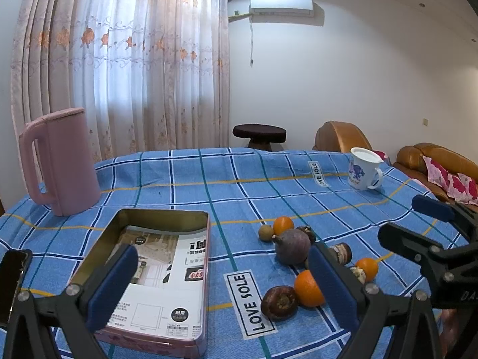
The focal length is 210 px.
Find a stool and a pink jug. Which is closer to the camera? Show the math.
Stool: at (262, 135), depth ~ 211.2 cm
Pink jug: at (66, 162), depth ~ 32.2 cm
Comparison: 32.2 < 211.2
Closer: pink jug
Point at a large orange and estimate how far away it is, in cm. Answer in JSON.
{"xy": [308, 293], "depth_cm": 18.7}
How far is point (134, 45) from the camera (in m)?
1.035
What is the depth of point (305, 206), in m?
0.405
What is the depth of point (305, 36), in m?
1.907
